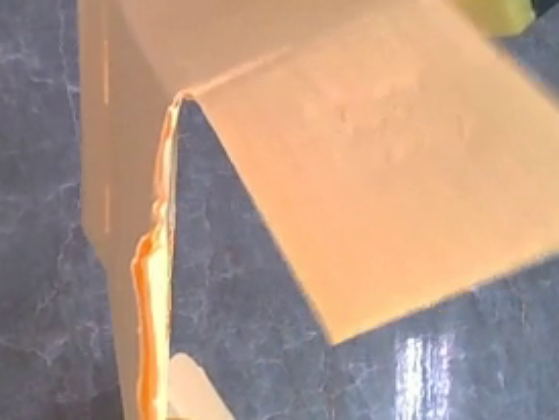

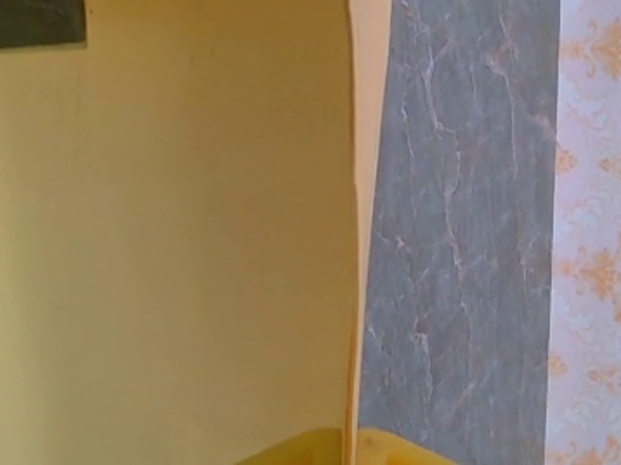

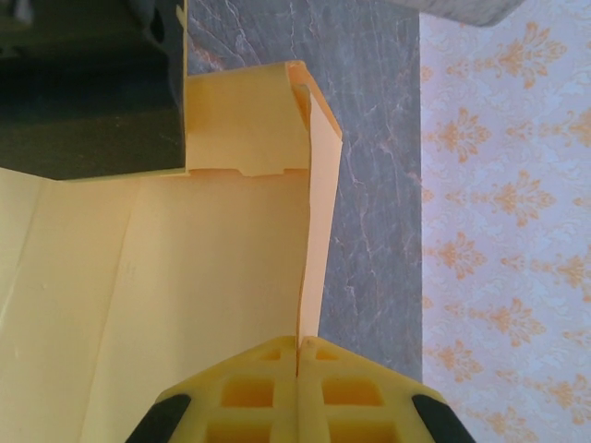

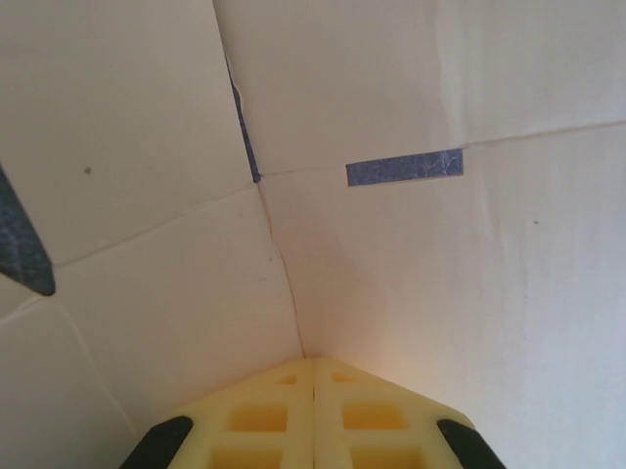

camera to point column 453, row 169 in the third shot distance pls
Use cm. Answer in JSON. {"value_cm": 41.6}
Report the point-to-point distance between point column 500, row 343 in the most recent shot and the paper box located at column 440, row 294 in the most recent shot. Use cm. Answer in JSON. {"value_cm": 2.4}
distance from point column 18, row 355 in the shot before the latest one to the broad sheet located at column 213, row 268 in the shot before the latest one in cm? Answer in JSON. {"value_cm": 7.5}
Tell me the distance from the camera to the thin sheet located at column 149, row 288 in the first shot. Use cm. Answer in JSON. {"value_cm": 8.6}
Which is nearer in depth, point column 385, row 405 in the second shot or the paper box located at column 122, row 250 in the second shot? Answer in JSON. {"value": "paper box located at column 122, row 250 in the second shot"}
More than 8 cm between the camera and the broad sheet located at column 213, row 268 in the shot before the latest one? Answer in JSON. {"value": true}
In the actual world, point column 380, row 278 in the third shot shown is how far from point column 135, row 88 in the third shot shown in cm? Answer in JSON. {"value_cm": 33.0}
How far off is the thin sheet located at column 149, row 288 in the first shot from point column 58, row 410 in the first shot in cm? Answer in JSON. {"value_cm": 28.4}
